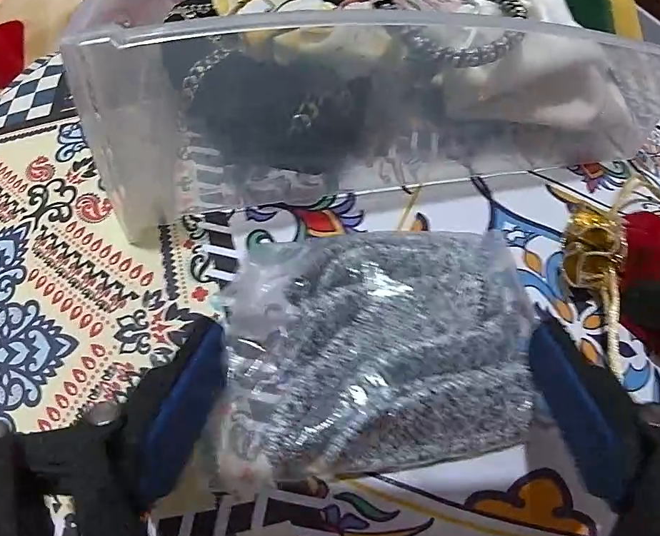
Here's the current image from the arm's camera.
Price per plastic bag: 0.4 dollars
camera to pixel column 96, row 115 longer than camera to pixel column 196, row 208?
No
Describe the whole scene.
A clear plastic packet holding grey, speckled fabric lies on a colourful patterned surface, between two dark blue gripper pads. Behind it is a see-through bin holding dark and pale items and some chains or beads. At the right there is something red with a shiny gold decoration and cord.
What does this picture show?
It shows a gripper around a clear bag of grey fabric on a brightly patterned surface, with a see-through bin of assorted items behind it.
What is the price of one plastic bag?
0.4 dollars
Checking: how far is pixel column 495, row 352 from my camera right now (centimeters)?
Pixel column 495, row 352 sits about 10.8 centimeters away.
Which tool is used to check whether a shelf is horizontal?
A spirit level
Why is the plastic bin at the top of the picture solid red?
The bin isn't red; it is clear, see-through plastic.
